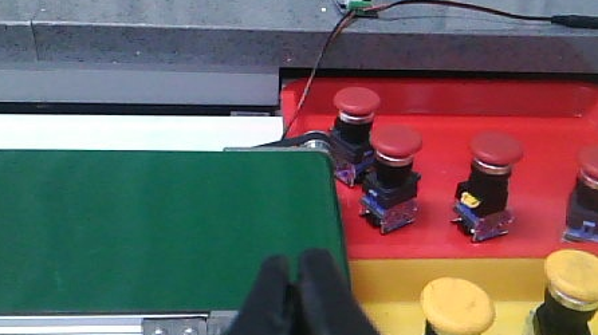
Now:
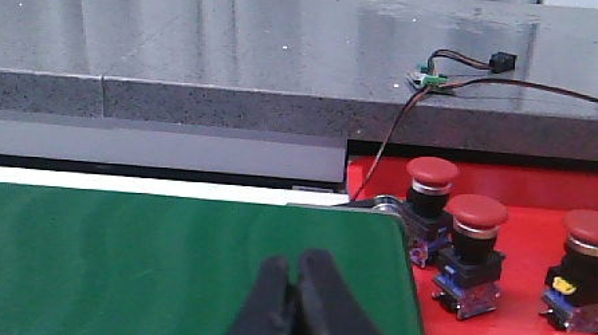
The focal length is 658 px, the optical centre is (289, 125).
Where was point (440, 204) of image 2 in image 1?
[365, 130]
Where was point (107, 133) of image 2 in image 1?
[44, 74]
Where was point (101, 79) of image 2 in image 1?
[30, 24]
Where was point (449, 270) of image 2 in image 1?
[373, 193]
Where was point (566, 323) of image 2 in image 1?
[472, 230]
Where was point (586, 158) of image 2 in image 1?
[498, 70]
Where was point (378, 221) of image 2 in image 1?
[310, 160]
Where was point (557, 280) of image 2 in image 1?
[464, 195]
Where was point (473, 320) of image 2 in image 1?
[395, 233]
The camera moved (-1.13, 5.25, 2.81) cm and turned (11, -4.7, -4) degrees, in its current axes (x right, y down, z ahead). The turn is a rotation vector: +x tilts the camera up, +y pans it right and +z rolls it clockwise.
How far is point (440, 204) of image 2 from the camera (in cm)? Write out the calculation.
Same point in image 1: (365, 130)
Lens distortion: small
With the camera's turn undone = (365, 130) rotated by (-11, 4.7, 4) degrees = (418, 266)
Shift in y = 266 - 204 = 62 px
Pixels from centre = 266 - 125 = 141 px
Depth = (focal length × move down - pixels from centre × move ahead) / shift = (658 × 5.25 - 141 × 2.81) / 62 = (3454.5 - 396.21) / 62 = 3058.29 / 62 = 49.3 cm
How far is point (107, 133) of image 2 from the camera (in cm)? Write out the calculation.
Same point in image 1: (44, 74)
Lens distortion: small
With the camera's turn undone = (44, 74) rotated by (-11, 4.7, 4) degrees = (103, 186)
Shift in y = 186 - 133 = 53 px
Pixels from centre = 186 - 125 = 61 px
Depth = (focal length × move down - pixels from centre × move ahead) / shift = (658 × 5.25 - 61 × 2.81) / 53 = (3454.5 - 171.41) / 53 = 3283.09 / 53 = 61.9 cm
